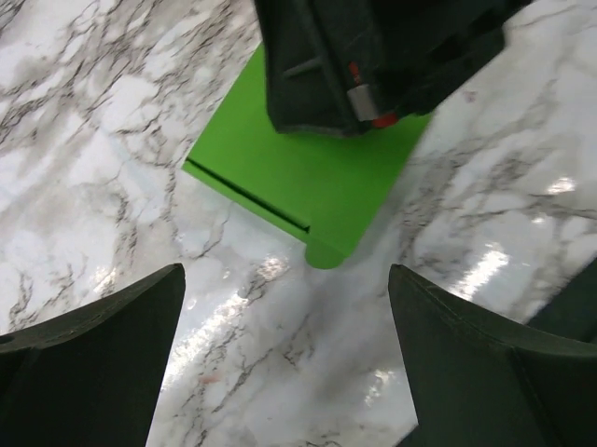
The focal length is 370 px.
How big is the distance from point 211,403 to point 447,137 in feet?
0.66

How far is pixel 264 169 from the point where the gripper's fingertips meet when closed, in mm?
62

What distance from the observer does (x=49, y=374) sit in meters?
0.07

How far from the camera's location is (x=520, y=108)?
8.15 inches

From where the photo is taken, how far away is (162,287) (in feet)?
0.41

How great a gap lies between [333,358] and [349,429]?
1.47 inches

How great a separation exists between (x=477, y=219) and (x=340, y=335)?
99 millimetres

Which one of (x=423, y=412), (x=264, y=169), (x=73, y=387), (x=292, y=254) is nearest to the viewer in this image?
(x=73, y=387)

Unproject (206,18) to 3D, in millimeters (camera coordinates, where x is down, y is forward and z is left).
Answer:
(-138, 237, 62)

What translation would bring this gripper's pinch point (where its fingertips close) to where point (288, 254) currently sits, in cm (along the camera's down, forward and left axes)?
(-0.3, 6.0, 0.1)

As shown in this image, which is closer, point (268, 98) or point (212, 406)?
point (268, 98)

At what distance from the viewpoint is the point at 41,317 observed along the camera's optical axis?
0.22 metres

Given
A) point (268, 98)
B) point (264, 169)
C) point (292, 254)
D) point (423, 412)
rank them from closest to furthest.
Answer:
point (423, 412) → point (268, 98) → point (264, 169) → point (292, 254)

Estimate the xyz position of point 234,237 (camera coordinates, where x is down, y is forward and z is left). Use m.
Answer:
(0.005, 0.214, 0.039)

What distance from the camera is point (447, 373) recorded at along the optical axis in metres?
0.09

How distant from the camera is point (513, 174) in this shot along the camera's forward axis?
0.663 feet

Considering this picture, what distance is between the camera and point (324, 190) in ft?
0.58

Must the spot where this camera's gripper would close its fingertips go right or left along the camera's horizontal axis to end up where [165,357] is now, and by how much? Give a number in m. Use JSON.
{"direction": "left", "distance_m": 0.042}

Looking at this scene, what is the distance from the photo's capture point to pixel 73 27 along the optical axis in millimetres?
247

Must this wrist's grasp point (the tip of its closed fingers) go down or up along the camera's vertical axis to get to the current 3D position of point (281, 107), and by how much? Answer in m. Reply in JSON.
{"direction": "up", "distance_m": 0.071}

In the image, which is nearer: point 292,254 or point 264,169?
point 264,169

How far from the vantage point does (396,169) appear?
17.5 centimetres

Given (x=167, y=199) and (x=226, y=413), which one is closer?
(x=226, y=413)

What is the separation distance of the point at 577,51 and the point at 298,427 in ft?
0.87

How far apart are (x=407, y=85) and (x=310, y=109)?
6.0 centimetres

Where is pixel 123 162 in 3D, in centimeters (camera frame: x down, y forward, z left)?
(-4.1, 22.9, 11.2)

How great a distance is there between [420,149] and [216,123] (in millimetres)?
115
